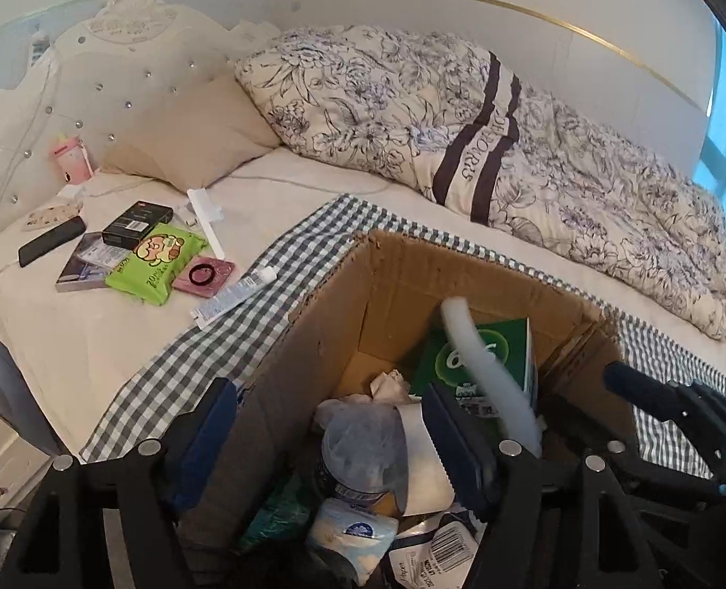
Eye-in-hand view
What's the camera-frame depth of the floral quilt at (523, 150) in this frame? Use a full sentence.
Relative to the camera, the floral quilt at (523, 150) sits at a depth of 714 mm.

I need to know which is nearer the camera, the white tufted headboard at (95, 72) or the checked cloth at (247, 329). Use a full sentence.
In this photo, of the white tufted headboard at (95, 72) and the checked cloth at (247, 329), the one closer to the camera is the checked cloth.

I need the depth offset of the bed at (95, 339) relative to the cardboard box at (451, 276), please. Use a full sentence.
Seen from the camera, the bed at (95, 339) lies further off than the cardboard box at (451, 276) by about 44 mm.

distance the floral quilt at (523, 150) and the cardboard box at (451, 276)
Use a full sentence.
Between the floral quilt at (523, 150) and the cardboard box at (451, 276), the distance is 699 mm.

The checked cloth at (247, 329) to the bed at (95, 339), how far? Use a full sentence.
From the checked cloth at (247, 329) to the bed at (95, 339) it is 198 mm.

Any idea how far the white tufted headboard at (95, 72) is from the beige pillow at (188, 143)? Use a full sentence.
The direct distance between the white tufted headboard at (95, 72) and the beige pillow at (188, 143) works out to 475 mm.

